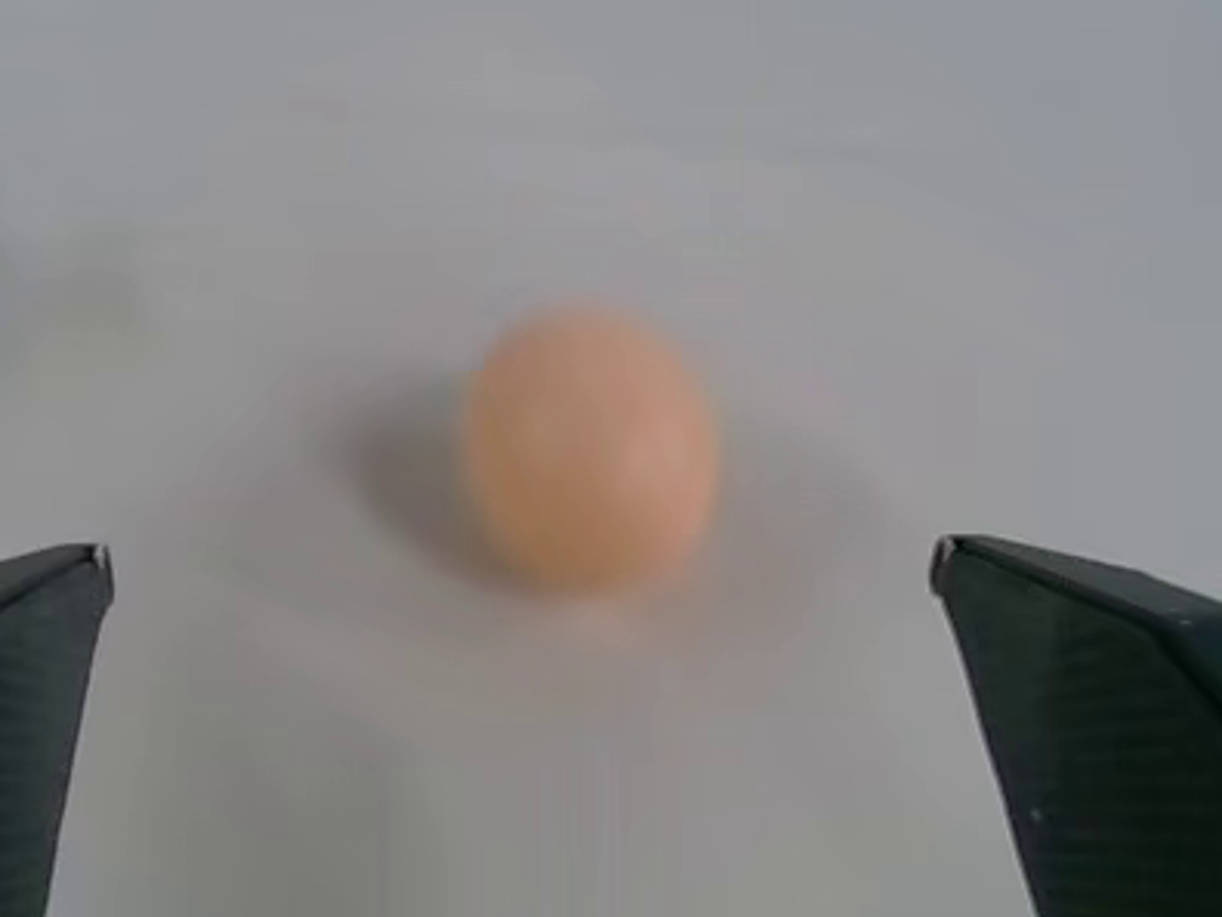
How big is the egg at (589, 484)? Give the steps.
Physical span ≈ 4.2 cm
Opposite edges: (589, 310), (589, 588)
Span in pixels = 588 − 310 = 278 px
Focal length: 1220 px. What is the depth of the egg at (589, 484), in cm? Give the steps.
Depth = focal length × physical span ÷ span in pixels = 1220 × 4.2 ÷ 278 = 18.4 cm
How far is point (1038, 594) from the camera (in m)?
0.09
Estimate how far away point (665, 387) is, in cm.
18.1
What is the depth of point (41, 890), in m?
0.09
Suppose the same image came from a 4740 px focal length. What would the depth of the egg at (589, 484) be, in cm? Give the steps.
Depth = focal length × physical span ÷ span in pixels = 4740 × 4.2 ÷ 278 = 71.6 cm
